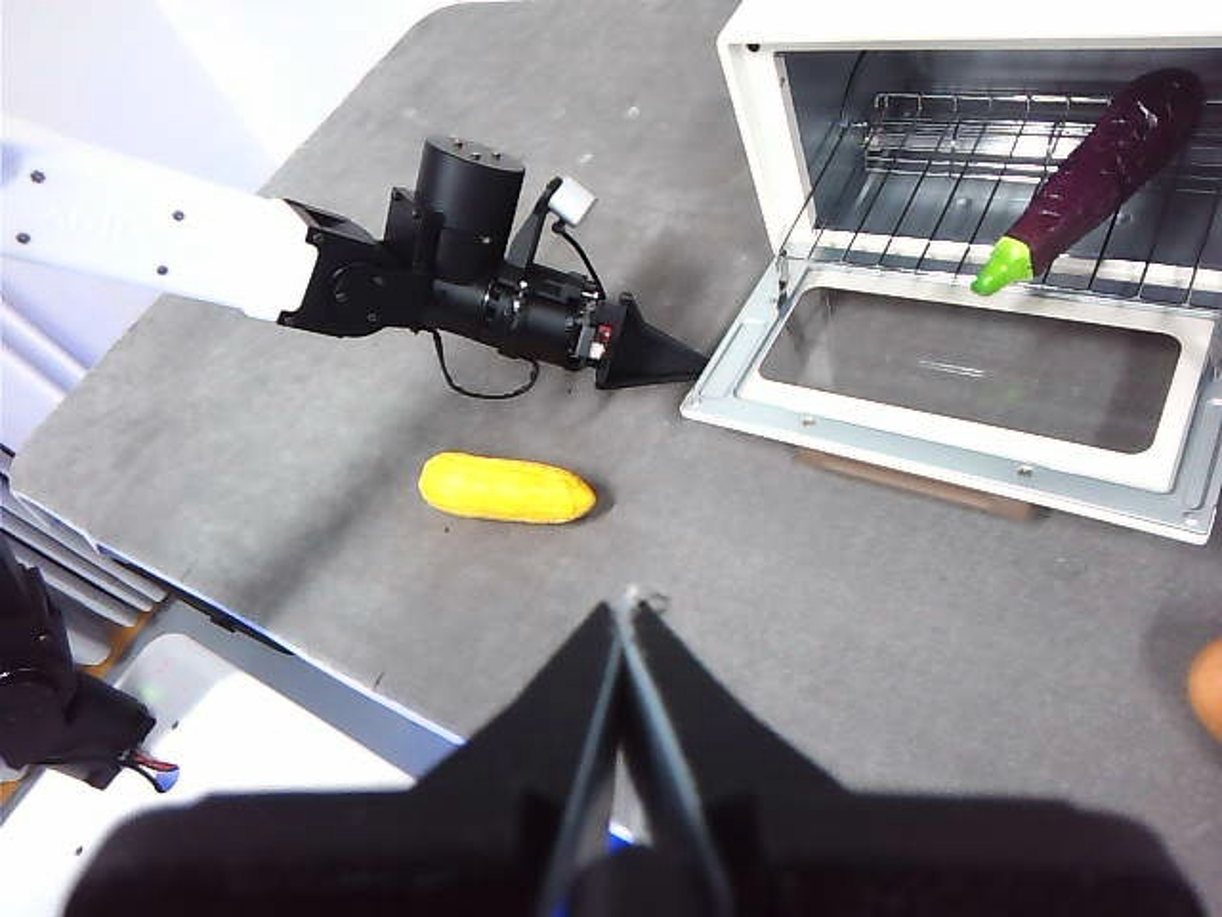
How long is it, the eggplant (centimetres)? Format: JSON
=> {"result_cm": 14.4}
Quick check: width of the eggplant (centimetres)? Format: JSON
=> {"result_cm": 3.7}
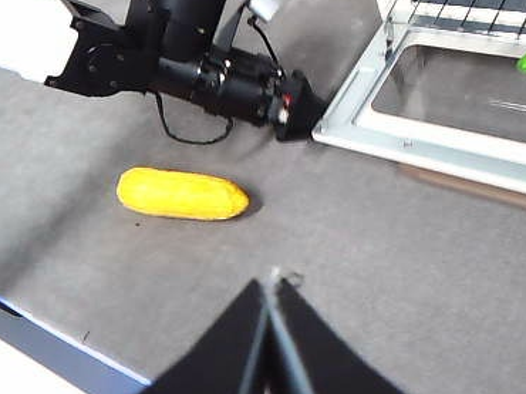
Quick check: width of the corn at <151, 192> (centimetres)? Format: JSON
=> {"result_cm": 3.9}
